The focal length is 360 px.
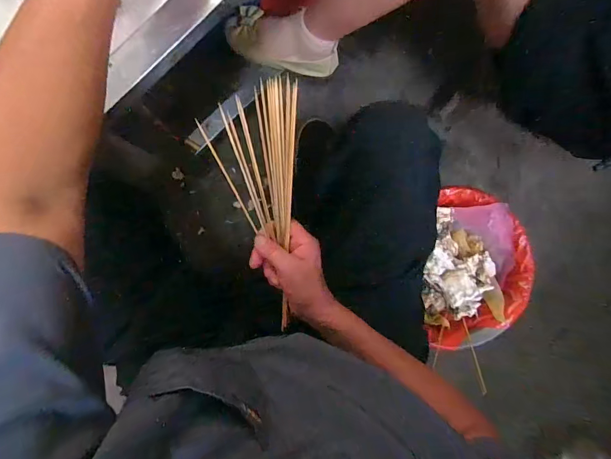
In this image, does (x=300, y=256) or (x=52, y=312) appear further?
(x=300, y=256)

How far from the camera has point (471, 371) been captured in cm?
57.2

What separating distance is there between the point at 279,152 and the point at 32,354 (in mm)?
299

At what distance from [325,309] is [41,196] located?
29.1cm

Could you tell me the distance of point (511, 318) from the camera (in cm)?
60.3

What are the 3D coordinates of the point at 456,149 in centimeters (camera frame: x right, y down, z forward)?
(36.4, -19.2, 86.3)

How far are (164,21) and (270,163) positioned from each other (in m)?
0.179

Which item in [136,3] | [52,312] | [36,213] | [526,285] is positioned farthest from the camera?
[526,285]

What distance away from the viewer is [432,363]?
58.0cm

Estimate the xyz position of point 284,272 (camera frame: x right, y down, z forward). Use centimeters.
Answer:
(-2.4, 5.0, 41.5)

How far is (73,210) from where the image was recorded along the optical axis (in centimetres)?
25.1

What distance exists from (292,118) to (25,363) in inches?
12.98

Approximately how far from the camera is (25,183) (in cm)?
23.1

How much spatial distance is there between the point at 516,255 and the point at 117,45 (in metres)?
0.649

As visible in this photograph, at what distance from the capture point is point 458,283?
23.93 inches

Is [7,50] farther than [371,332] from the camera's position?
No

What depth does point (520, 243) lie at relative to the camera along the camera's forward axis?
606 millimetres

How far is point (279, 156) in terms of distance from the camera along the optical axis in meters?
0.419

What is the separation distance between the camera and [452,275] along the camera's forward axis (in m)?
0.621

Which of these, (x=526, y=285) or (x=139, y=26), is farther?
(x=526, y=285)

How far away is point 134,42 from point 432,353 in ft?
1.926

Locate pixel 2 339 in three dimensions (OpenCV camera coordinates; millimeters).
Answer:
(-156, 57, 185)

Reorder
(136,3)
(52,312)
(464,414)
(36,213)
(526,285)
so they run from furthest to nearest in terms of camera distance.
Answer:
(526,285) > (464,414) > (136,3) > (36,213) > (52,312)
